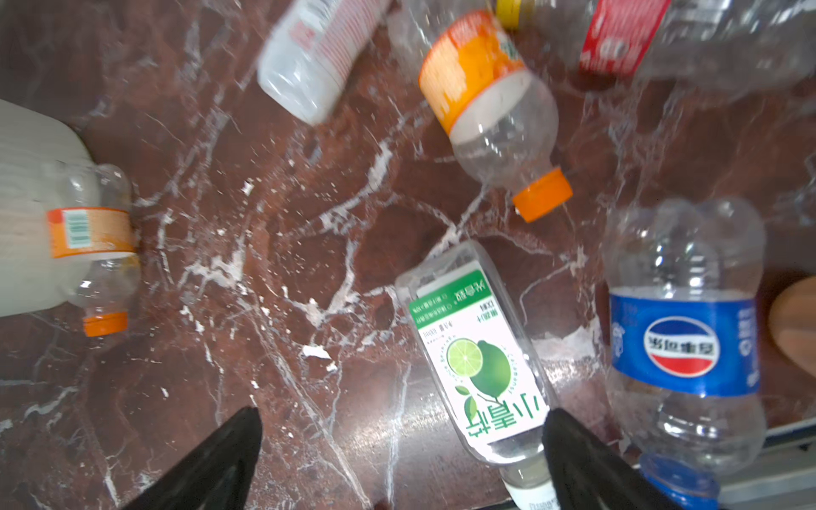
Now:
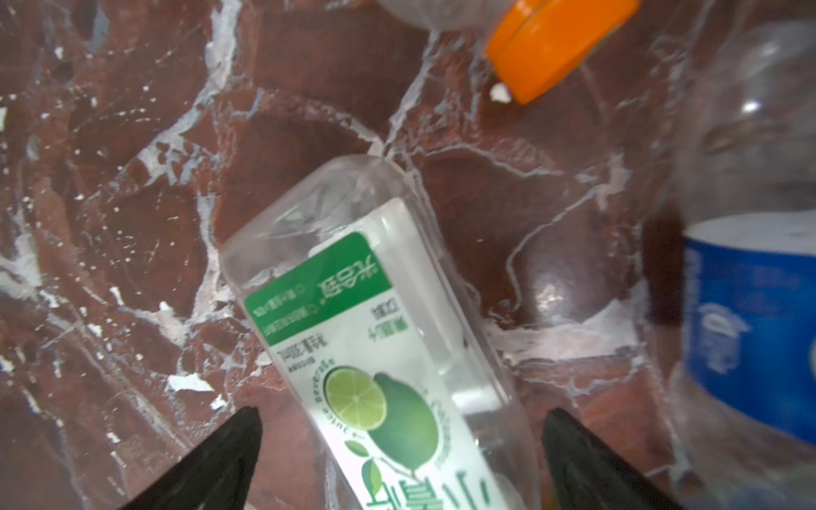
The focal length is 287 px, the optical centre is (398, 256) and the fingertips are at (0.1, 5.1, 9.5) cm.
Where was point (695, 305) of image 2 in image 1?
[611, 325]
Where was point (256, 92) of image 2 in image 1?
[392, 194]
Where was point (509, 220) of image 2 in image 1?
[522, 275]
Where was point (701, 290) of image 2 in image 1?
[612, 317]
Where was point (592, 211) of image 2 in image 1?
[567, 275]
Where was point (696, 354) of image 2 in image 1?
[612, 351]
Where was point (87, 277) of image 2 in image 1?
[270, 279]
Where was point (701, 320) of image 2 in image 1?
[612, 332]
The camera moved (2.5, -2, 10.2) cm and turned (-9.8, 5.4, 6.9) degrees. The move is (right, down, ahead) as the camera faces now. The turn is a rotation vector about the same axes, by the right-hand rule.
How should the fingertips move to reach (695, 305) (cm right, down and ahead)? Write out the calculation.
Match in image 1: (611, 325)
Lens distortion: small
Corrected for the turn = (611, 325) rotated by (9.8, -5.4, -6.9) degrees = (572, 250)
Shift in x = 572 - 695 = -123 px
Pixels from centre = 572 - 398 = 174 px
Depth = (focal length × move right - pixels from centre × move ahead) / shift = (287 × 2.5 - 174 × 10.2) / (-123) = (717.5 - 1774.8) / (-123) = -1057.3 / (-123) = 8.6 cm
Right of the camera = (x - centre x) × depth / focal length = (695 - 398) × 8.6 / 287 = 8.9 cm
Down from the camera = (y - centre y) × depth / focal length = (305 - 256) × 8.6 / 287 = 1.5 cm
From the fingertips = (right, down, depth) - fingertips = (8.9, 1.5, 8.6) - (0.1, 5.1, 9.5) = (8.8, -3.6, -0.9) cm
Would closing now pinch that exact spot? no
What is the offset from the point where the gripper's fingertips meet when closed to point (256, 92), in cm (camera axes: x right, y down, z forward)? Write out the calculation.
Match in image 1: (392, 194)
Lens distortion: small
Corrected for the turn = (392, 194) rotated by (9.8, -5.4, -6.9) degrees = (353, 142)
Shift in x = 353 - 256 = 97 px
Pixels from centre = 353 - 398 = -45 px
Depth = (focal length × move right - pixels from centre × move ahead) / shift = (287 × 2.5 - (-45) × 10.2) / 97 = (717.5 - (-459)) / 97 = 1176.5 / 97 = 12.1 cm
Right of the camera ≈ -6.0 cm
Down from the camera ≈ -6.4 cm
From the fingertips = (right, down, depth) - fingertips = (-6.0, -6.4, 12.1) - (0.1, 5.1, 9.5) = (-6.1, -11.5, 2.6) cm
Would closing now pinch that exact spot? no
